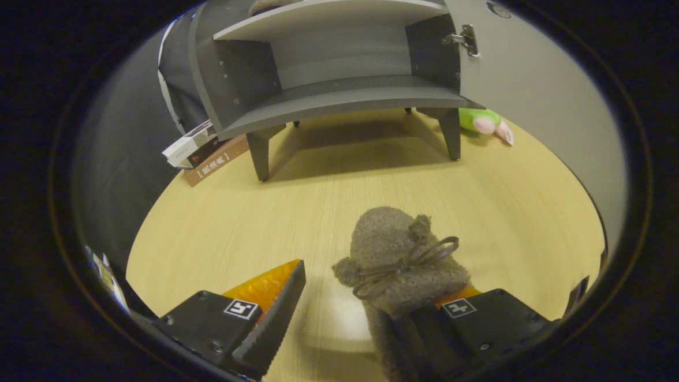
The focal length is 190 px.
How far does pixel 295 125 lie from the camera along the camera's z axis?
20.32 inches

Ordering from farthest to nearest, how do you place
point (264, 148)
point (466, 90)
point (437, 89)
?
point (264, 148)
point (437, 89)
point (466, 90)

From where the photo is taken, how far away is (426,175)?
0.864ft

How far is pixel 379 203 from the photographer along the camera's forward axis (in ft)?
0.766

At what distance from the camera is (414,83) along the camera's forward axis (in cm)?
26.6

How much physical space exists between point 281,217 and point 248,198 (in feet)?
0.315

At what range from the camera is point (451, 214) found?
19.3 centimetres

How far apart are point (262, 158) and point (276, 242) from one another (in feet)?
0.587

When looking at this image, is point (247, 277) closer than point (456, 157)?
Yes

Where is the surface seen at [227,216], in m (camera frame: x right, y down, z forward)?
(-0.185, 0.048, 0.263)

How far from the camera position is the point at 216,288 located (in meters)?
0.153

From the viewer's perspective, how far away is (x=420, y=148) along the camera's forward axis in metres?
0.330

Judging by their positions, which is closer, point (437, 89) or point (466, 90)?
point (466, 90)

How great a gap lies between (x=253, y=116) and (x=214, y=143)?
0.263 m

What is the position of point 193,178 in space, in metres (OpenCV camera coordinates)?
(-0.384, -0.036, 0.372)

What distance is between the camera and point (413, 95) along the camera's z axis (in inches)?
7.68

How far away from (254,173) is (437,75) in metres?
0.431

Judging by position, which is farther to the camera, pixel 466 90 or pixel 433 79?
pixel 433 79

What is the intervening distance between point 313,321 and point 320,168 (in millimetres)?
270

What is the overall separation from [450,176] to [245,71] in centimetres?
41.6

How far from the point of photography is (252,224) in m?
0.241

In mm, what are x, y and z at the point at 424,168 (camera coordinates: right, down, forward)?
(137, -41, 279)

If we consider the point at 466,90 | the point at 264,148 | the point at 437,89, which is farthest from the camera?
the point at 264,148
